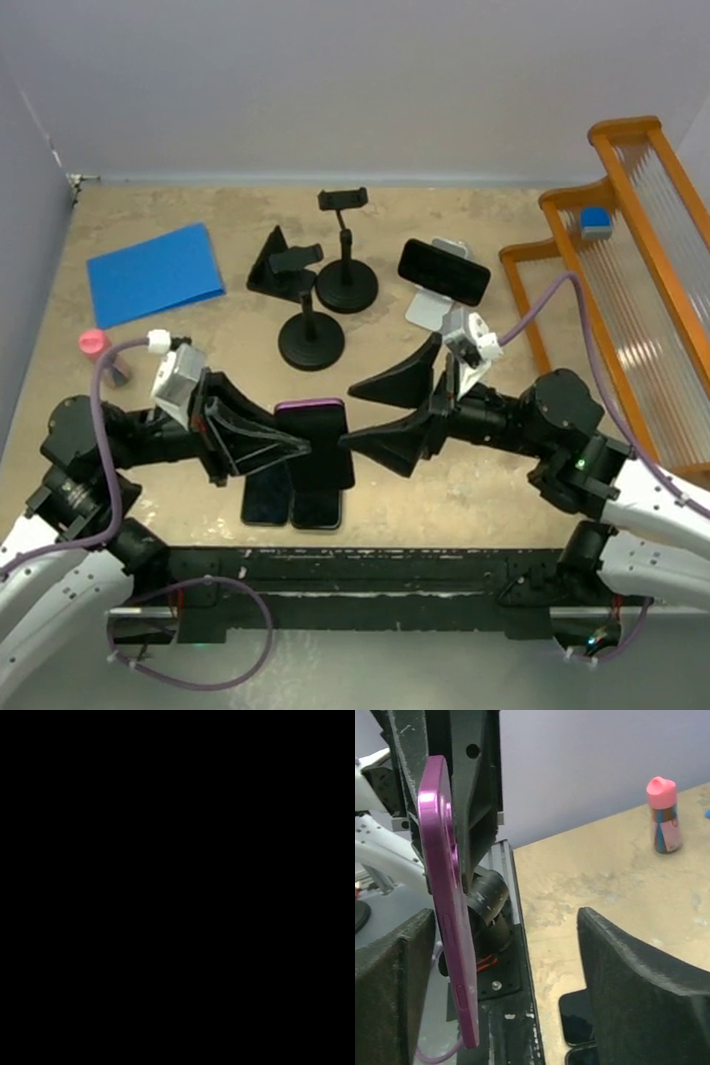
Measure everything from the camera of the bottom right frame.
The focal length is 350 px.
The true width of the small pink bottle @ [662, 814] is 40 millimeters.
